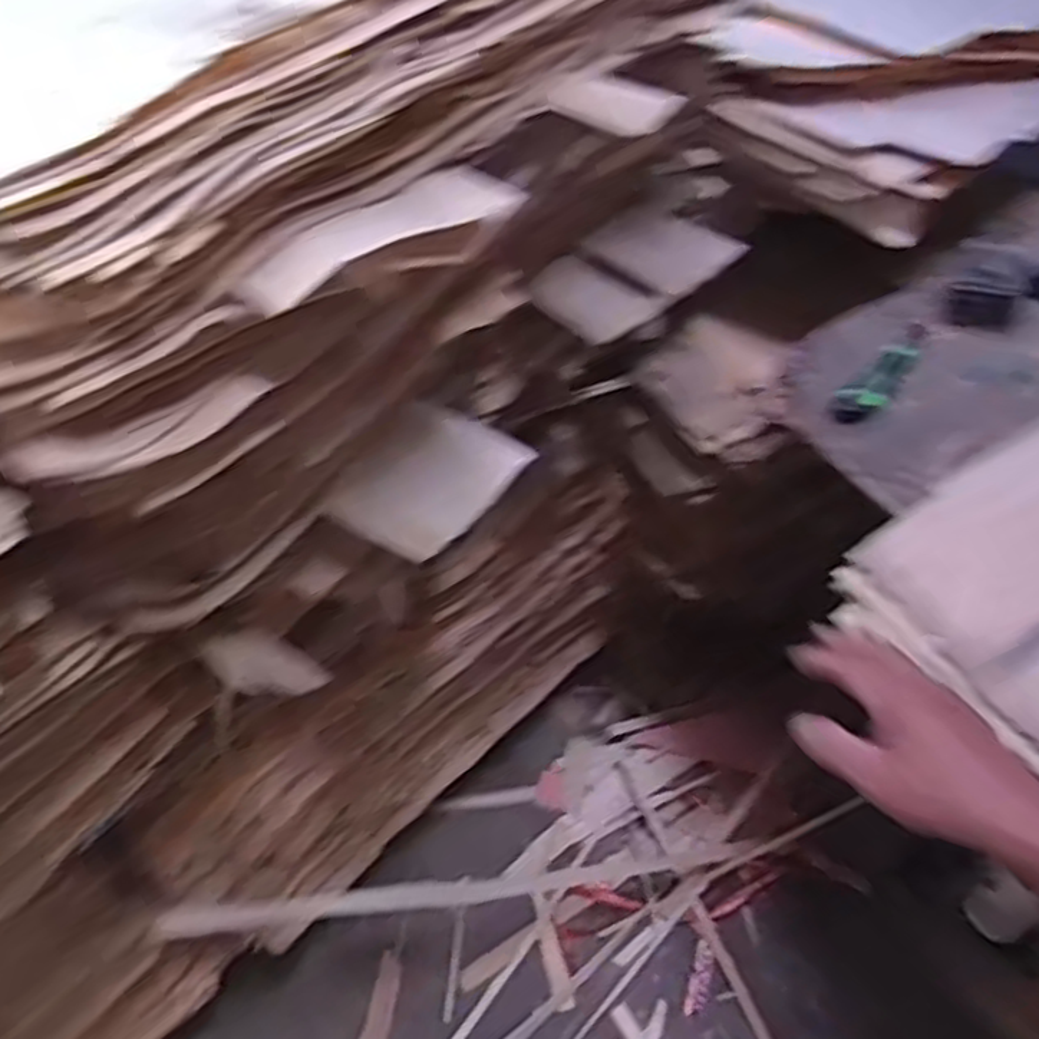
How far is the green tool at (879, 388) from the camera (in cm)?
103.6
